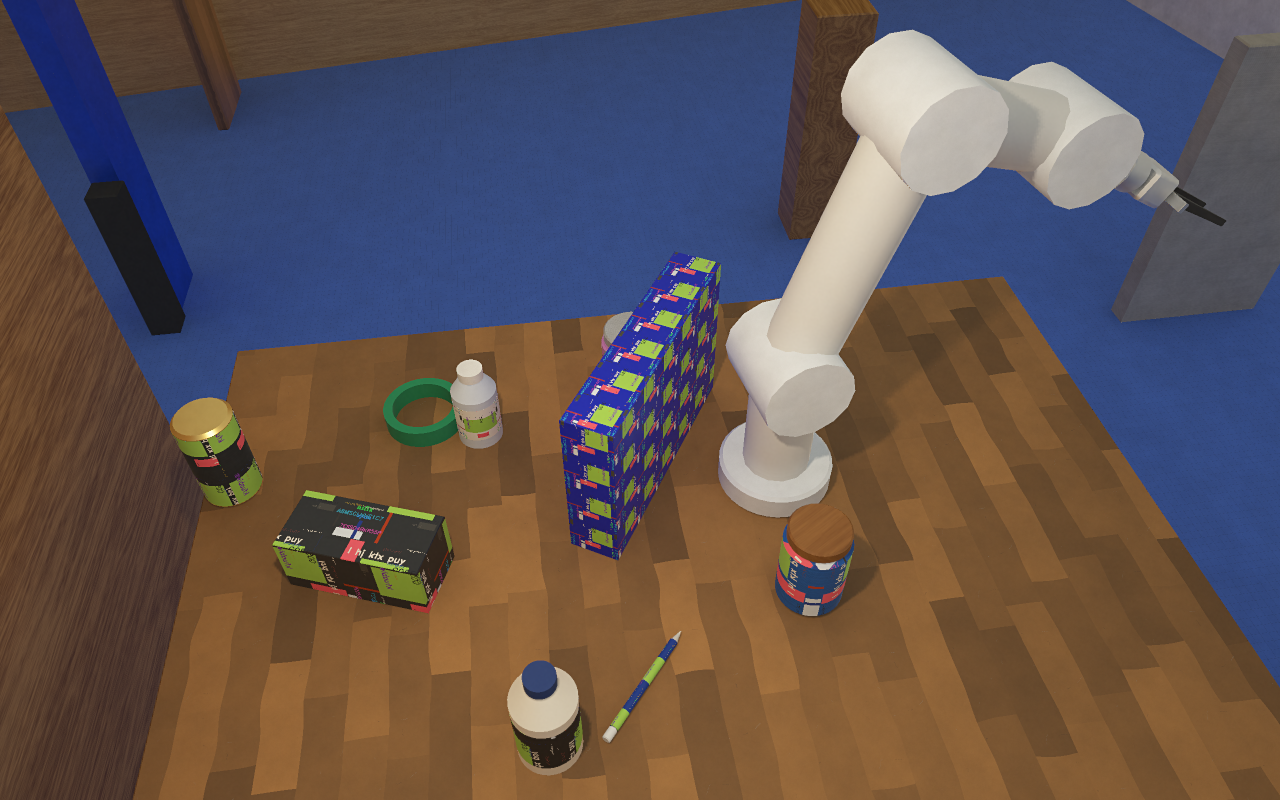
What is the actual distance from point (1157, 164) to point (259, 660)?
41.75 inches

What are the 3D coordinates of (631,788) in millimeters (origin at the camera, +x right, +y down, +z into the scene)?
(-8, 357, 864)

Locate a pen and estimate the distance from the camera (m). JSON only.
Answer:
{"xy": [640, 689], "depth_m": 0.923}

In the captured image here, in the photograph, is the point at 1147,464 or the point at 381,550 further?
the point at 1147,464

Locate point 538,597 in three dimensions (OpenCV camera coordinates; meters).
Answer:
(-0.109, 0.212, 1.009)

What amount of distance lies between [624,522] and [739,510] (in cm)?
14.9

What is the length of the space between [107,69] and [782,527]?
12.238 ft

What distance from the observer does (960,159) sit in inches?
31.51

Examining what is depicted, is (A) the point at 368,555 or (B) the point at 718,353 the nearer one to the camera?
(A) the point at 368,555

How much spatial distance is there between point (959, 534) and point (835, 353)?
28.0 centimetres

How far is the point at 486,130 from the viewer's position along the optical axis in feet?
11.650

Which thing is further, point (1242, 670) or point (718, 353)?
point (718, 353)

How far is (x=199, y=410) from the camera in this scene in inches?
40.91

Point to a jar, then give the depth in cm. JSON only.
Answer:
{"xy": [814, 559], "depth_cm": 91.8}

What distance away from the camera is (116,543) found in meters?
1.178

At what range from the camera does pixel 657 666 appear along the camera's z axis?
941 mm

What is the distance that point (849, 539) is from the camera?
3.033 feet

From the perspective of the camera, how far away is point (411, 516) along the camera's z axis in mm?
994

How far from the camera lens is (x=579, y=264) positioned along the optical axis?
9.714 feet
